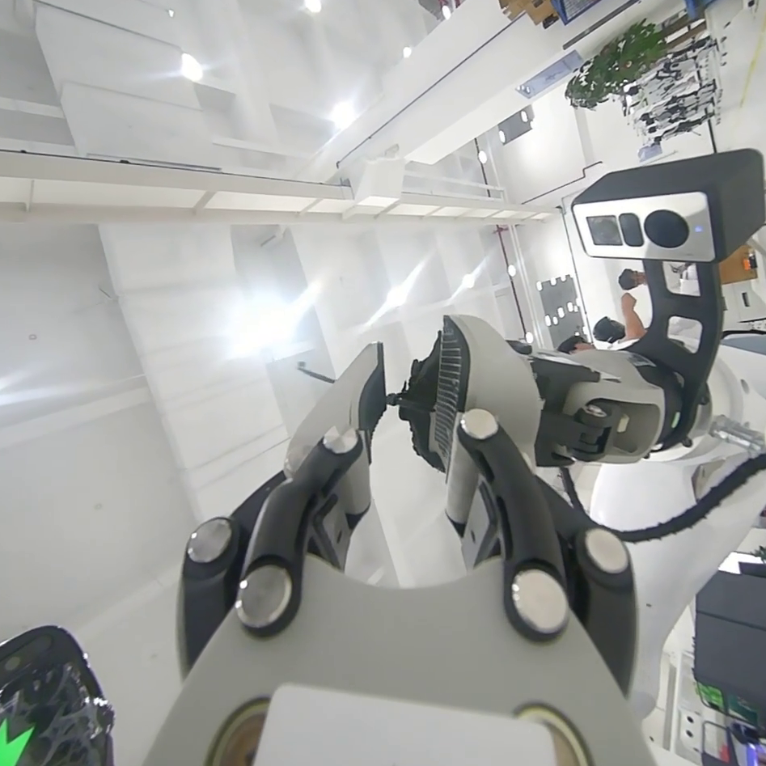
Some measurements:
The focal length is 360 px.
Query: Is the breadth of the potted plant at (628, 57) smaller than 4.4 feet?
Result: yes
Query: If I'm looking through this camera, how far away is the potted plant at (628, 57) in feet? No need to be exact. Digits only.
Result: 14
